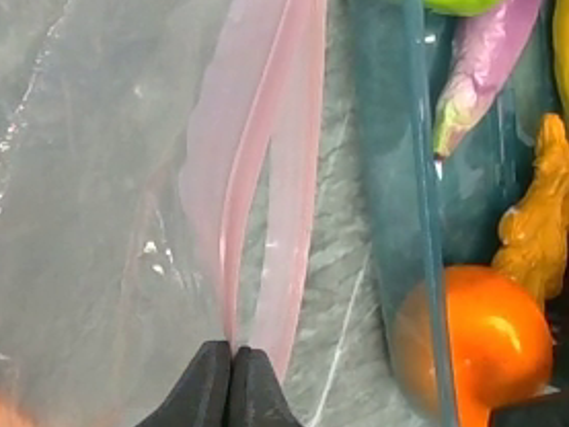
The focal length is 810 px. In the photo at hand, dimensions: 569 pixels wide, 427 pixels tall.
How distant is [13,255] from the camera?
0.314 m

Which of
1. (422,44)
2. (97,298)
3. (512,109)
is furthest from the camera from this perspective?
(512,109)

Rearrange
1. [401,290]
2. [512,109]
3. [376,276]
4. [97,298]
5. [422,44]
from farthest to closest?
[512,109]
[376,276]
[401,290]
[97,298]
[422,44]

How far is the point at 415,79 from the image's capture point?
323mm

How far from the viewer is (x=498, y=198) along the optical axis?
465 millimetres

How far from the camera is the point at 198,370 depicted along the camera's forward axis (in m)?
0.127

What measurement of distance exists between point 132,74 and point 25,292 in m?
0.099

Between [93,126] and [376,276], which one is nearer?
[93,126]

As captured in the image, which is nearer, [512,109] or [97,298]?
[97,298]

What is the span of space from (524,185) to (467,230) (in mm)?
51

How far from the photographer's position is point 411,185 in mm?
348

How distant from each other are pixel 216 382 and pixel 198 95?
0.815 feet

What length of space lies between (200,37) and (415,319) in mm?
158

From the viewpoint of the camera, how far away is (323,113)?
38.7 centimetres

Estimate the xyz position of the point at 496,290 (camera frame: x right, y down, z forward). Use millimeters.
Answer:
(106, 39, 403)

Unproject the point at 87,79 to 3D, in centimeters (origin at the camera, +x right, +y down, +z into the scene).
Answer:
(-7.8, -5.3, 32.1)

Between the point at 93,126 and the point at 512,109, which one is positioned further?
the point at 512,109

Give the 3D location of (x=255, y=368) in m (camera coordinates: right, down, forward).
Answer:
(-0.005, 0.025, 0.127)

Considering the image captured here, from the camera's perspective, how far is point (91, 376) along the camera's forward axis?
0.353m

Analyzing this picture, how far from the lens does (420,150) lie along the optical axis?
1.096 ft

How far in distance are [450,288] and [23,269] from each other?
20.7 cm

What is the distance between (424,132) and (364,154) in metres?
0.077

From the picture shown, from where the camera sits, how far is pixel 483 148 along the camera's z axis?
0.452 metres
